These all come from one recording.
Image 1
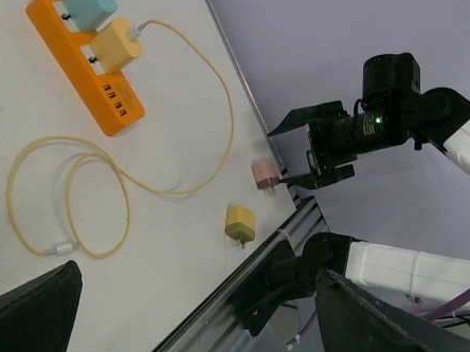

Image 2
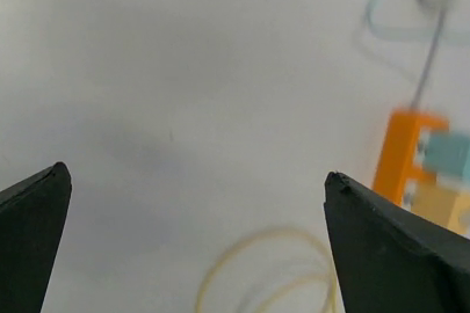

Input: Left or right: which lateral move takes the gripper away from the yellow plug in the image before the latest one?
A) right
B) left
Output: A
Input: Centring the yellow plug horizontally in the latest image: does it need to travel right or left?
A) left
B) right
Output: A
